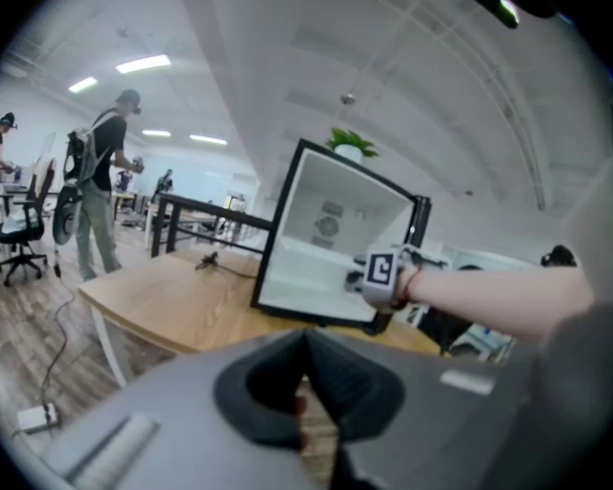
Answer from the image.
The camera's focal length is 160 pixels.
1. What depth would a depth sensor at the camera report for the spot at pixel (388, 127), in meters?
2.43
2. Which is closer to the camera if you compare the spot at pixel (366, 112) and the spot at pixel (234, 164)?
spot at pixel (366, 112)
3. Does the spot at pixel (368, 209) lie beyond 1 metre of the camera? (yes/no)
no
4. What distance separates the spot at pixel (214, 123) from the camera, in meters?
2.81
